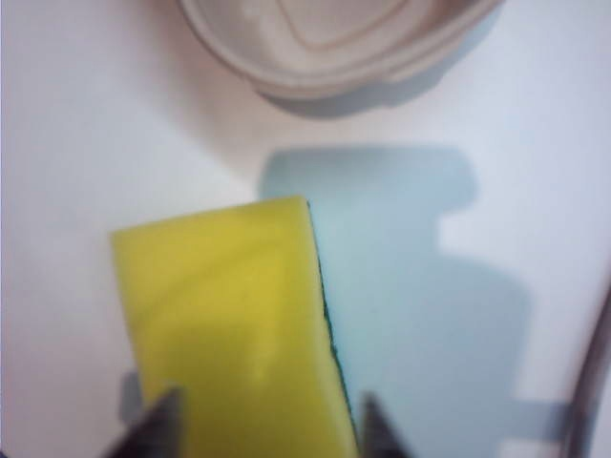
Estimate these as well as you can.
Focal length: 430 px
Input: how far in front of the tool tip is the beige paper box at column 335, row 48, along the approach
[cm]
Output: Roughly 11.7 cm.
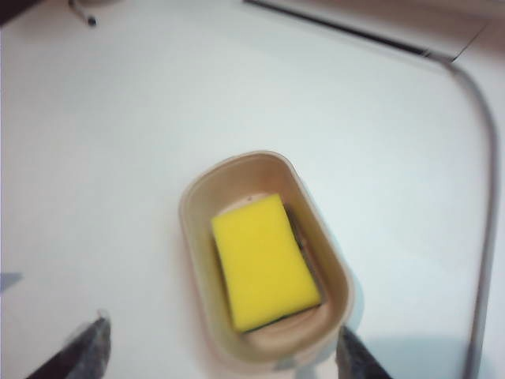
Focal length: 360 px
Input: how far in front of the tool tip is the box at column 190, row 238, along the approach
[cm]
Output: Roughly 18.1 cm.
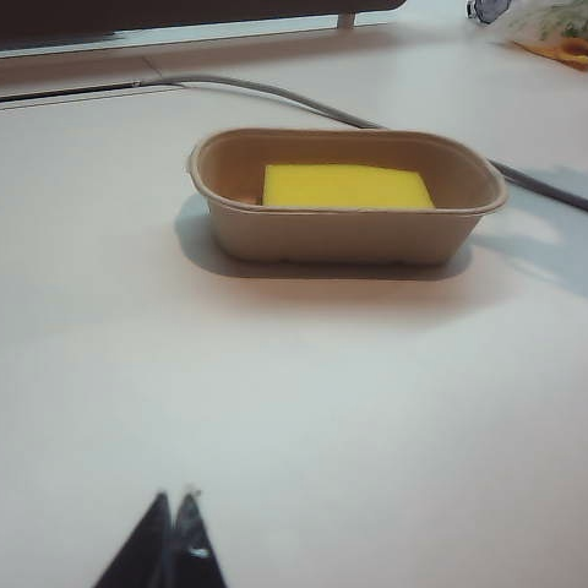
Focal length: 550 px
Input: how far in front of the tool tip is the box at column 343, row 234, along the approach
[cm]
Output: Roughly 22.5 cm.
